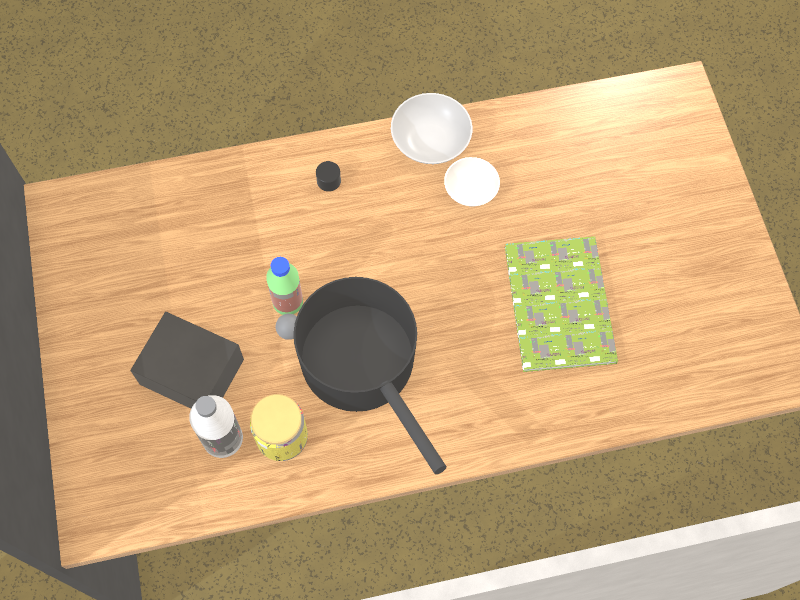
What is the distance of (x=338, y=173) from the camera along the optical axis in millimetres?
1946

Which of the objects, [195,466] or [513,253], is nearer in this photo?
[195,466]

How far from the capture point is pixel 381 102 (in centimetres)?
278.6

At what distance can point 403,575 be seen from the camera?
91.62 inches

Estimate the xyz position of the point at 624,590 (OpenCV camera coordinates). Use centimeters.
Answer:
(30.8, 39.9, 148.4)

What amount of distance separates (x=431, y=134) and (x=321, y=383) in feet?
1.86

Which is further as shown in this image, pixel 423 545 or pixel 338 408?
pixel 423 545

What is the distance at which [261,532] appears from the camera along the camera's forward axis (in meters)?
2.36

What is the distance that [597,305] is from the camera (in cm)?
187.7

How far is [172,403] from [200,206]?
37.2 cm

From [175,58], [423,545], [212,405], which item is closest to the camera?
[212,405]

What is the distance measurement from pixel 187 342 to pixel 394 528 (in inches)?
31.70

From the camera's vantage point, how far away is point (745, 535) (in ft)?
3.88

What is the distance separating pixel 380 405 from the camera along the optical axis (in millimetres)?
1810

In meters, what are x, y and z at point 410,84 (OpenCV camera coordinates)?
(0.027, -0.560, 2.808)

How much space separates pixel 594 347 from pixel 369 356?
38.5 cm

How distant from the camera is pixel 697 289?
6.252 ft
